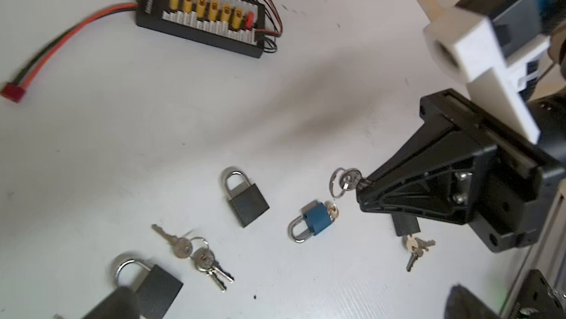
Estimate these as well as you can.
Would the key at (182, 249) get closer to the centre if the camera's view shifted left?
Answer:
Yes
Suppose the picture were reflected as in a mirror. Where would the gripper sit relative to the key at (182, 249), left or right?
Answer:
Left
